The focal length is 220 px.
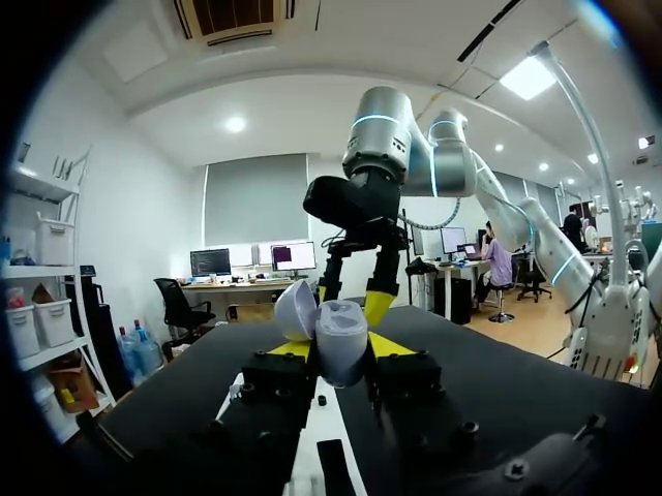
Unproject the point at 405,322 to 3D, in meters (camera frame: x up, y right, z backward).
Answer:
(-0.193, 0.177, -0.554)

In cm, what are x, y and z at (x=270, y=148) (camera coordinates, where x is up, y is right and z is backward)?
(138.2, -93.7, -255.4)

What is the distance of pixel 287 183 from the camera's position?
2.806 m

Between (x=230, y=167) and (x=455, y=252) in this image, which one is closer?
(x=455, y=252)

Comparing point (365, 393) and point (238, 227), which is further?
point (238, 227)

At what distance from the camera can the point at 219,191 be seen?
2.668 meters

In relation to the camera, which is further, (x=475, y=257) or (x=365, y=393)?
(x=475, y=257)

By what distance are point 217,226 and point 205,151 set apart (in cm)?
106.6

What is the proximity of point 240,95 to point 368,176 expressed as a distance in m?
1.987

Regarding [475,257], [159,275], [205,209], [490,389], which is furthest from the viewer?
[205,209]

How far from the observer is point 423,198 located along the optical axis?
3.034 m

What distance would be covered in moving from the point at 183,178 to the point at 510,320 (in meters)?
4.577

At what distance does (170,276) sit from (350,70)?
2.967 meters

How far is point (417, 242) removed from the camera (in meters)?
2.390

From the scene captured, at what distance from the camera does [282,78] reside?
132.1 cm

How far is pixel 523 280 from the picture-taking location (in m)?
2.662

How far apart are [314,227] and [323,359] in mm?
2766

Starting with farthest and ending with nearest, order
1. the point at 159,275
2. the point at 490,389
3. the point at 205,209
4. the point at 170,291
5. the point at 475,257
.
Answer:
the point at 205,209 → the point at 475,257 → the point at 159,275 → the point at 170,291 → the point at 490,389

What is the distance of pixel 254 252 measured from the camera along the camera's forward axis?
8.873ft

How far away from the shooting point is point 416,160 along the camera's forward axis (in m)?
0.321

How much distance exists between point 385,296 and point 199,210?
3257 millimetres

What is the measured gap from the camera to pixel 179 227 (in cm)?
237.3

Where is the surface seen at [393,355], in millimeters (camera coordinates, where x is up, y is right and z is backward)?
(-50, 25, -94)
